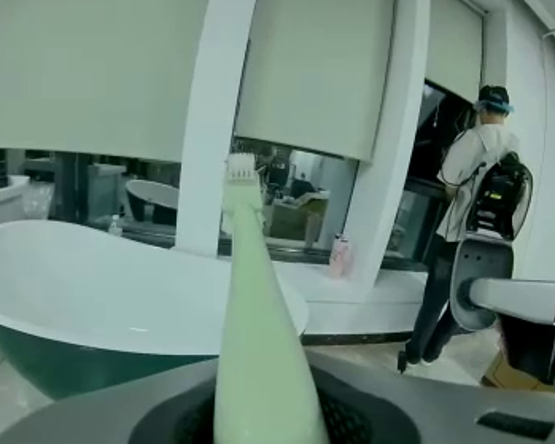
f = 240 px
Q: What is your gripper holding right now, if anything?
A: It is holding a pale green brush with a bristled head.
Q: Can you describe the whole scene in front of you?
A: I'm in a bright room with white walls and windows with pale blinds partly lowered, and a bathtub that is white inside and dark green outside stands on the left. A pale green tool with a bristled head points forward in the middle of my view, and a pink container sits on the ledge by the windows. On the right, someone wearing a dark cap and a black backpack stands facing away from me.
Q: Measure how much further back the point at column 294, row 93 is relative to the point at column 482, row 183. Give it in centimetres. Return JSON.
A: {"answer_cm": 23.8}
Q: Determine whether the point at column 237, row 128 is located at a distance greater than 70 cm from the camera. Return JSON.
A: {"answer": true}
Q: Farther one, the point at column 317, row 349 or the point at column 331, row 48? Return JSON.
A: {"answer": "point at column 317, row 349"}
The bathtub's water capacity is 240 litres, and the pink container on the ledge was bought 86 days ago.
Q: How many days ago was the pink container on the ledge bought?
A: It was bought 86 days ago.
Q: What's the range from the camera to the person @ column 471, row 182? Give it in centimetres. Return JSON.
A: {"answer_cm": 94.8}
